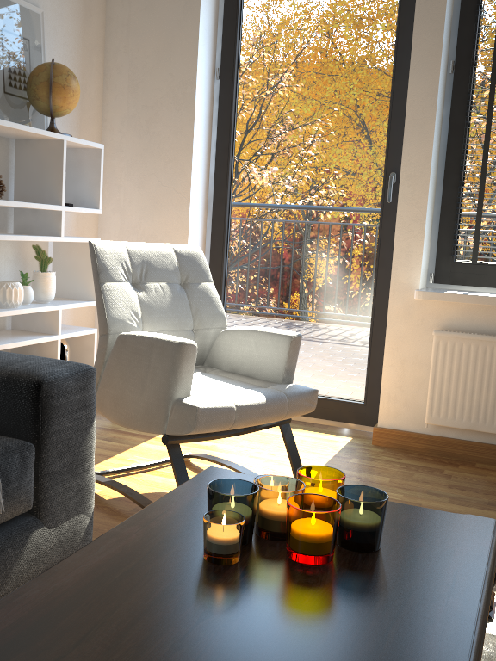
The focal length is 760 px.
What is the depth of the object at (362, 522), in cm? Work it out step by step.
Edges: (362, 485), (362, 552)
Physical span ~ 10.2 cm
Apparent span = 552 - 485 = 67 px
Depth = focal length * physical span / apparent span = 760 * 10.2 / 67 = 115.7 cm
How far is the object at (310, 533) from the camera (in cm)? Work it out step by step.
Edges: (314, 494), (314, 564)
Physical span ~ 10.3 cm
Apparent span = 564 - 494 = 70 px
Depth = focal length * physical span / apparent span = 760 * 10.3 / 70 = 111.8 cm
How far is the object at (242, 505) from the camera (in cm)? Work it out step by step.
Edges: (242, 479), (242, 544)
Physical span ~ 9.9 cm
Apparent span = 544 - 479 = 65 px
Depth = focal length * physical span / apparent span = 760 * 9.9 / 65 = 115.8 cm
